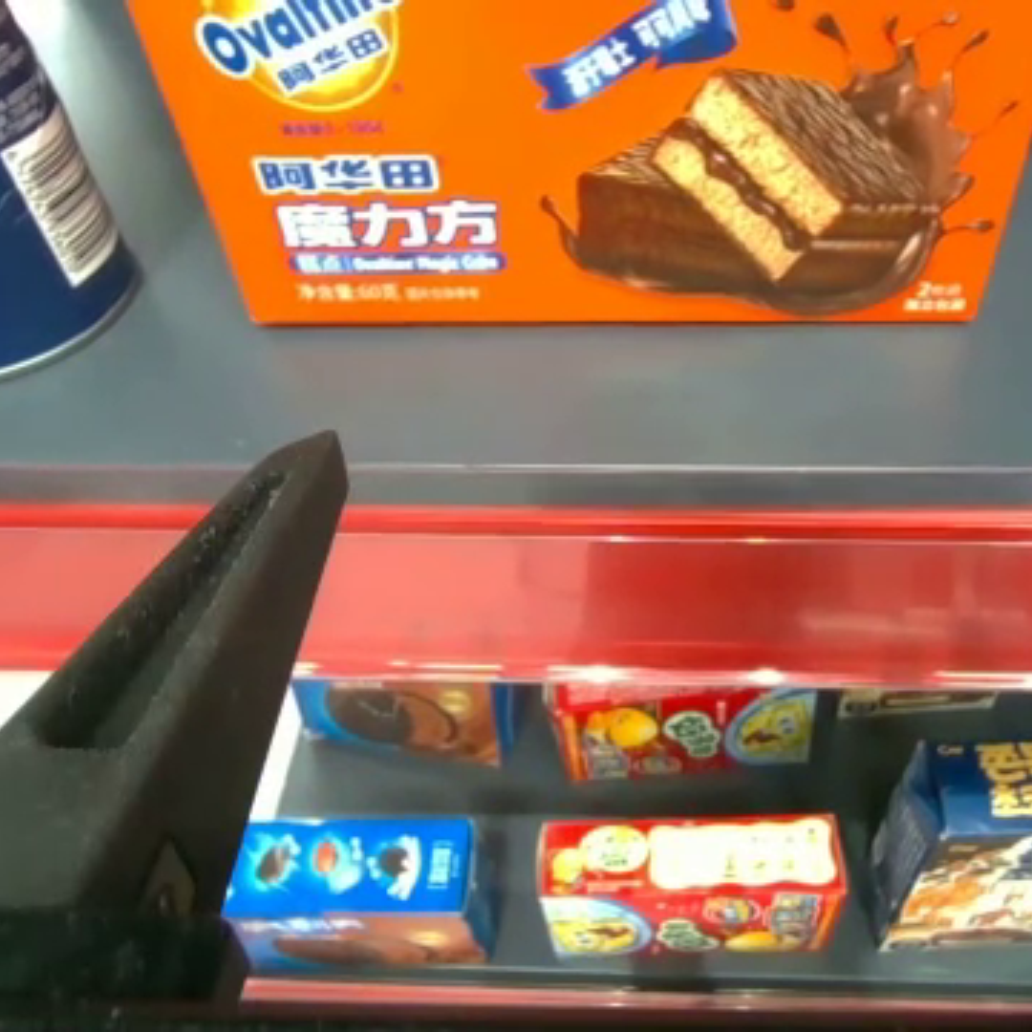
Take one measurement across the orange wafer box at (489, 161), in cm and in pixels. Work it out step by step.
True size: about 18.1 cm
Endpoints: (193, 161), (1021, 161)
Size in pixels = 1021 - 193 = 828 px
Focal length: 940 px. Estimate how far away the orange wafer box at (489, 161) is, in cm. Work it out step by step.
Depth = focal length * true size / size in pixels = 940 * 18.1 / 828 = 20.5 cm
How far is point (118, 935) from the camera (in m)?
0.070
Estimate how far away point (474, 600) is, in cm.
19.8
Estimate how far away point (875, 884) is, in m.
0.518
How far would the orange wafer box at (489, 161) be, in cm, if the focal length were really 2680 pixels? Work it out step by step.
Depth = focal length * true size / size in pixels = 2680 * 18.1 / 828 = 58.6 cm
